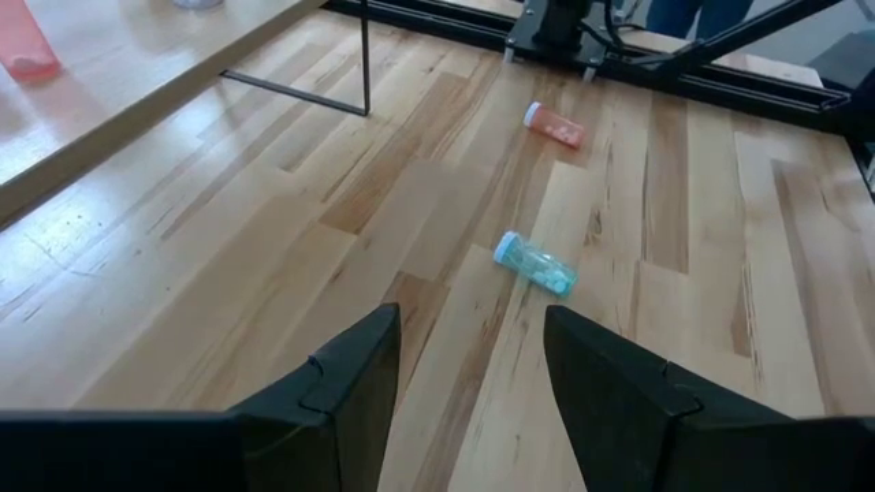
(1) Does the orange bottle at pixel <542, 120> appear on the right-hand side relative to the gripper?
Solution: Yes
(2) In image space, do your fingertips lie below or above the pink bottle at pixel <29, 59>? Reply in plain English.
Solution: The fingertips appear below the pink bottle at pixel <29, 59> in the 2D image.
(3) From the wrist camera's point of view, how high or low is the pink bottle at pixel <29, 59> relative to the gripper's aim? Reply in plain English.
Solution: Offset is 0.07 m up.
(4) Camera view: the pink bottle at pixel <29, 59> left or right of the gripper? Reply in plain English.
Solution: left
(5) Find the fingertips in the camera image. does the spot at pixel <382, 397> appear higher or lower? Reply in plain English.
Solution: In the camera image, the spot at pixel <382, 397> appears lower than the fingertips.
